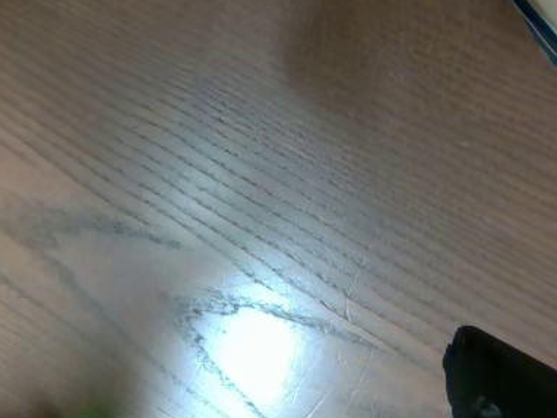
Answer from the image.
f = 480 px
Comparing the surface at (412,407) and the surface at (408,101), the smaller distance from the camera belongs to the surface at (408,101).
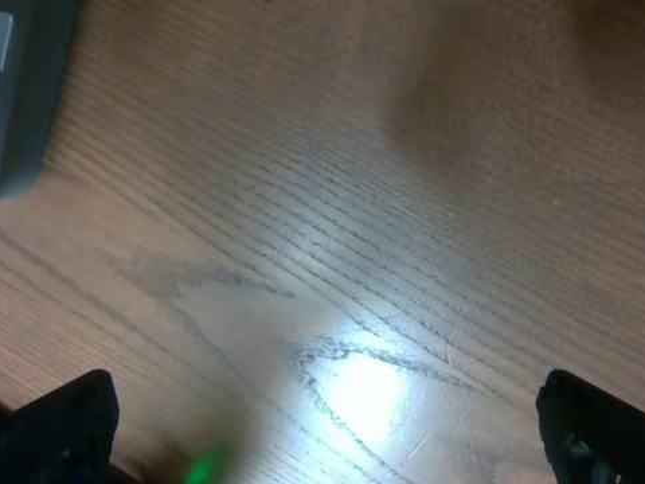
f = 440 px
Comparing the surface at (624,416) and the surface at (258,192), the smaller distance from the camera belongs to the surface at (624,416).
